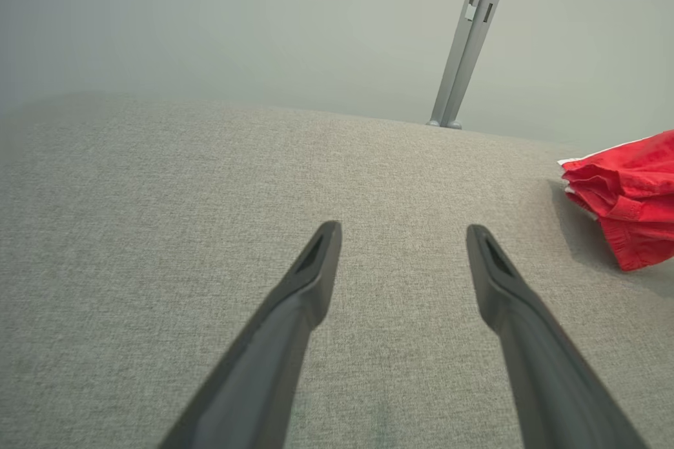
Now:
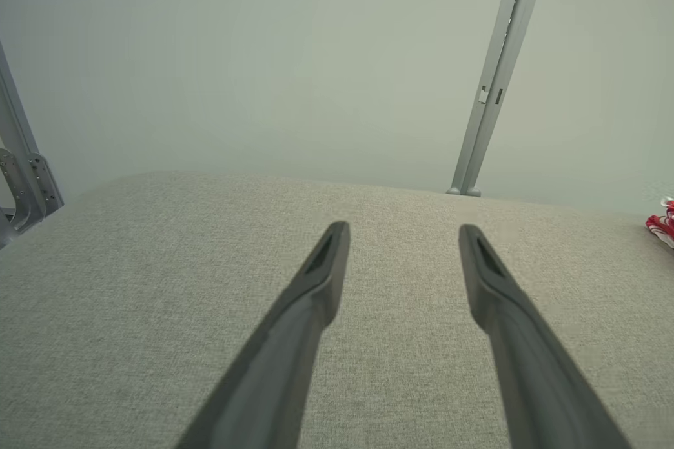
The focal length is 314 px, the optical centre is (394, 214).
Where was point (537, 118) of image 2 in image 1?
[528, 42]
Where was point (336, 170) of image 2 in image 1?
[301, 97]
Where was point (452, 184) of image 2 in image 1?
[432, 116]
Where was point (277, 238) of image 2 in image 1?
[223, 172]
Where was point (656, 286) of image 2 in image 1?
hidden
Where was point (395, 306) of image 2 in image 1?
[363, 250]
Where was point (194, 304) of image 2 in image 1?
[114, 253]
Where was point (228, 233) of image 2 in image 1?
[161, 166]
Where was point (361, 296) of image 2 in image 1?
hidden
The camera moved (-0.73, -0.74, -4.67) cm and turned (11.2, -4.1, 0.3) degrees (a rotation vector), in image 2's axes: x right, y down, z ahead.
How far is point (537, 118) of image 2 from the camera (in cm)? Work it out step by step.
In image 1: (528, 42)
Lens distortion: small
Without the rotation = (528, 42) rotated by (-11.2, 4.1, -0.3) degrees = (542, 110)
Disparity in y = 110 - 118 = -8 px, too small to triangulate
Depth ≈ 78.7 cm
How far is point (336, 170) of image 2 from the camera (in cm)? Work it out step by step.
In image 1: (301, 97)
Lens distortion: small
Without the rotation = (301, 97) rotated by (-11.2, 4.1, -0.3) degrees = (329, 165)
Disparity in x = 329 - 336 = -7 px, too small to triangulate
Depth ≈ 77.6 cm
